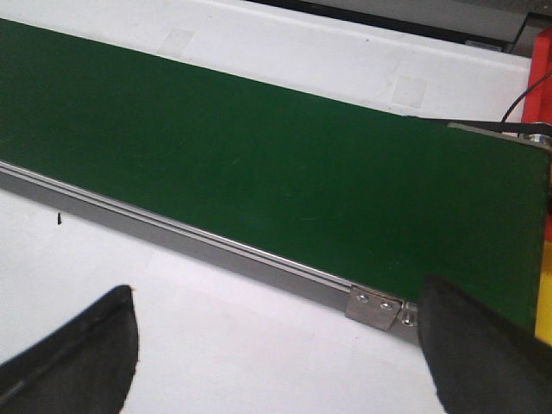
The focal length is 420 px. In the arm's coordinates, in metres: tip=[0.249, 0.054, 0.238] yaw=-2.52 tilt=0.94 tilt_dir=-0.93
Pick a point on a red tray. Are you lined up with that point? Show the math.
Red tray: at (542, 60)
Going straight down, the gripper lands at: (295, 401)
Error right in the image ≈ 0.252 m
Error up in the image ≈ 0.299 m
Image right, in the arm's axes = (cos(yaw), sin(yaw)) = (cos(-2.52), sin(-2.52)) = (-0.813, -0.582)
Image up, in the arm's axes = (-sin(yaw), cos(yaw)) = (0.582, -0.813)
Move = error right × image right + error up × image up = 0.252 × (-0.813, -0.582) + 0.299 × (0.582, -0.813) = (-0.031, -0.390) m
New position = tip + move = (0.249, 0.054) + (-0.031, -0.390) = (0.218, -0.336) m
Distance to move = √((-0.031)² + (-0.390)²) = 0.391 m
Lined up (within 0.02 m)? 0.391 ≥ 0.02, so no
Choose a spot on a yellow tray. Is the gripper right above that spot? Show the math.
Yellow tray: at (545, 302)
Going straight down, the gripper lands at: (295, 401)
Error right in the image ≈ 0.195 m
Error up in the image ≈ 0.075 m
Image right, in the arm's axes = (cos(yaw), sin(yaw)) = (cos(-2.52), sin(-2.52)) = (-0.813, -0.582)
Image up, in the arm's axes = (-sin(yaw), cos(yaw)) = (0.582, -0.813)
Move = error right × image right + error up × image up = 0.195 × (-0.813, -0.582) + 0.075 × (0.582, -0.813) = (-0.115, -0.174) m
New position = tip + move = (0.249, 0.054) + (-0.115, -0.174) = (0.134, -0.120) m
Distance to move = √((-0.115)² + (-0.174)²) = 0.209 m
Lined up (within 0.02 m)? 0.209 ≥ 0.02, so no
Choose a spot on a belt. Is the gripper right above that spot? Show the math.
Belt: at (260, 165)
Going straight down, the gripper lands at: (295, 401)
Error right in the image ≈ -0.021 m
Error up in the image ≈ 0.165 m
Image right, in the arm's axes = (cos(yaw), sin(yaw)) = (cos(-2.52), sin(-2.52)) = (-0.813, -0.582)
Image up, in the arm's axes = (-sin(yaw), cos(yaw)) = (0.582, -0.813)
Move = error right × image right + error up × image up = -0.021 × (-0.813, -0.582) + 0.165 × (0.582, -0.813) = (0.113, -0.122) m
New position = tip + move = (0.249, 0.054) + (0.113, -0.122) = (0.362, -0.068) m
Distance to move = √(0.113² + (-0.122)²) = 0.166 m
Lined up (within 0.02 m)? 0.166 ≥ 0.02, so no
